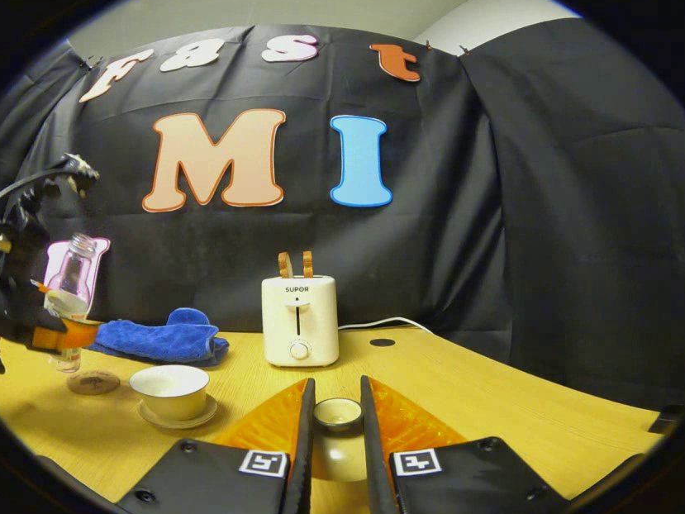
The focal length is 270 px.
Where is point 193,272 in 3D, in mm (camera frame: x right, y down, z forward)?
(-409, 44, 651)

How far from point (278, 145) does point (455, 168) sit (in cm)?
53.5

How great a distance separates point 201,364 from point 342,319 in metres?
0.409

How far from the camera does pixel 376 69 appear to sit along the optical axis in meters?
0.779

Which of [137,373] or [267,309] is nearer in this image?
[137,373]

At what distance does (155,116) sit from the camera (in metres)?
0.572

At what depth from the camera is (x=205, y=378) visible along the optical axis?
242 mm

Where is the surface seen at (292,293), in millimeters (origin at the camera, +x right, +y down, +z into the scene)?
(-84, 69, 432)

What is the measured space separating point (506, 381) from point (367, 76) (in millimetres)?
1074

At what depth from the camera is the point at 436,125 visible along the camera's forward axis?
0.767 metres

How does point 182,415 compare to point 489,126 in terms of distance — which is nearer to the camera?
point 182,415

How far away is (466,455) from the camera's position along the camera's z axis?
55 mm

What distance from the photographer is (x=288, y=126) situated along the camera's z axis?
0.687 m

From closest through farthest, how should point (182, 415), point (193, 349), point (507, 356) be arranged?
1. point (182, 415)
2. point (193, 349)
3. point (507, 356)

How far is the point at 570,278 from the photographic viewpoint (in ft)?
1.576

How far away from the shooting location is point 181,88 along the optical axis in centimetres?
59.3

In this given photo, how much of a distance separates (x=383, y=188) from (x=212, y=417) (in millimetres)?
715

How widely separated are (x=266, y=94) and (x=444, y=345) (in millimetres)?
943

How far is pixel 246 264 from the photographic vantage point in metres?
0.690

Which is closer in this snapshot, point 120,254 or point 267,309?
point 267,309

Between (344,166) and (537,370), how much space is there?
0.859 m

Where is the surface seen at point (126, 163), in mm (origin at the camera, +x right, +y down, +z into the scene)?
(-643, -328, 557)

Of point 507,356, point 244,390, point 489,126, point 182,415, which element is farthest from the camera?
point 489,126
